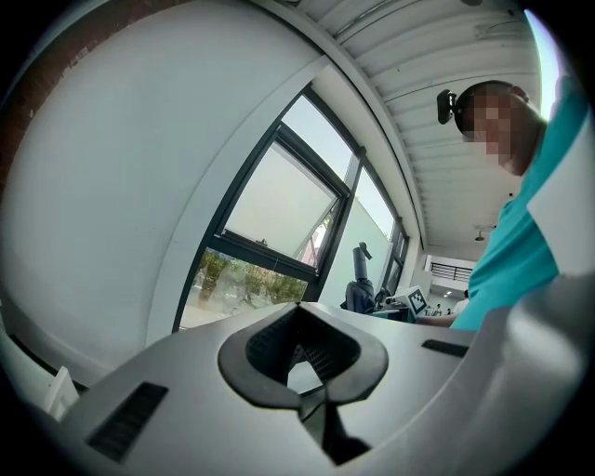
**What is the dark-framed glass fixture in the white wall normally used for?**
Letting in light and fresh air

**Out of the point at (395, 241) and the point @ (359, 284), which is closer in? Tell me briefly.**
The nearer one is the point @ (359, 284).

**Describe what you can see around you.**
You are in a bright room with white walls, a ridged white ceiling and dark-framed windows, with some greenery visible outside. A person in a teal top stands on the right, near some dark equipment and a black-and-white patterned marker. Your own grey body and black gripper fill the bottom of the view.

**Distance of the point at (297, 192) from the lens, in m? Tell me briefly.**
I'd say 1.116 meters.

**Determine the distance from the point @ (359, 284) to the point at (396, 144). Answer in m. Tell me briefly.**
It's about 1.752 meters.

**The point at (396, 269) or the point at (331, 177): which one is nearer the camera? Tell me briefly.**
That's the point at (331, 177).

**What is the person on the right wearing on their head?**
A black head-mounted device, probably a camera

